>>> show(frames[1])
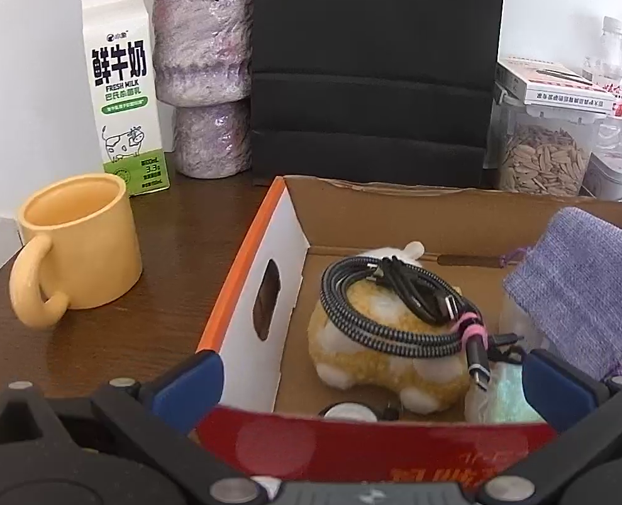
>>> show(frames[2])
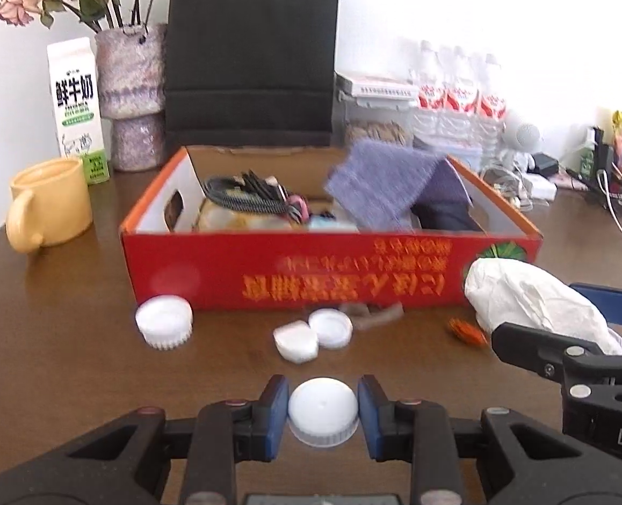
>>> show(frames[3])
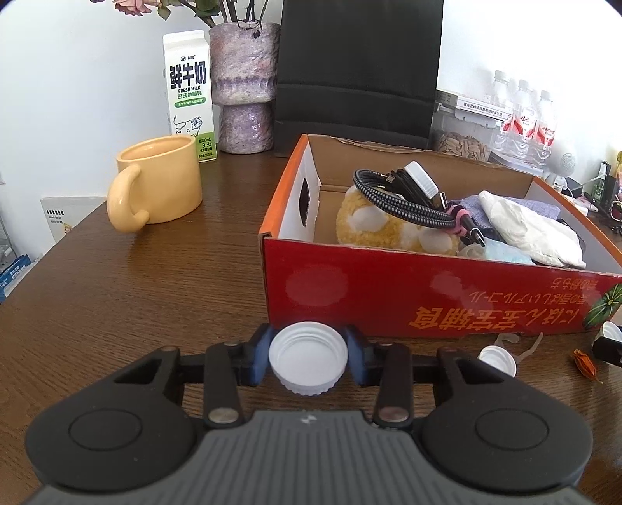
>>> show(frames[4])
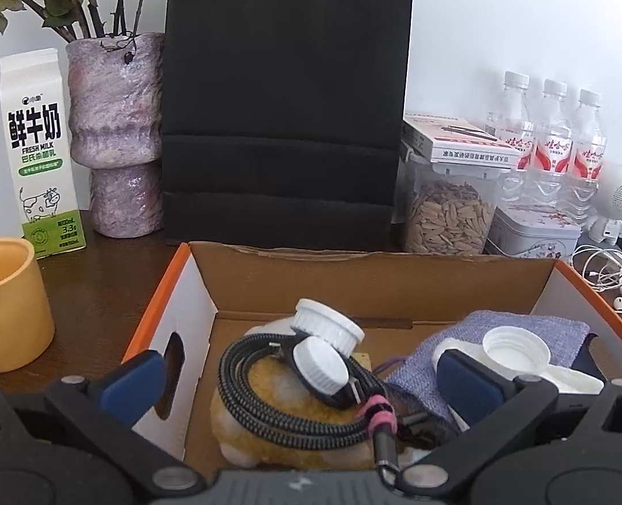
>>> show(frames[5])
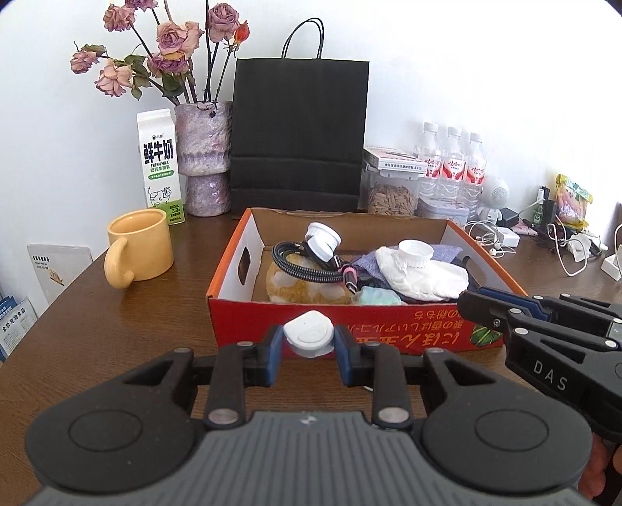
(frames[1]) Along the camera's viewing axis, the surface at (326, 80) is 46.1 cm out.
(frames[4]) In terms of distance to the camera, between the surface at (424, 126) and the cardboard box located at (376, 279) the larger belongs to the surface at (424, 126).
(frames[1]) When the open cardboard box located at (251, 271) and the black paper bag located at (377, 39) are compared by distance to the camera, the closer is the open cardboard box.
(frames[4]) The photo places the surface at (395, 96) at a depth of 39.8 cm.
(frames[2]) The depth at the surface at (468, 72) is 61.3 cm.
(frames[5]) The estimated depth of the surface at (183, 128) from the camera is 48.1 cm.
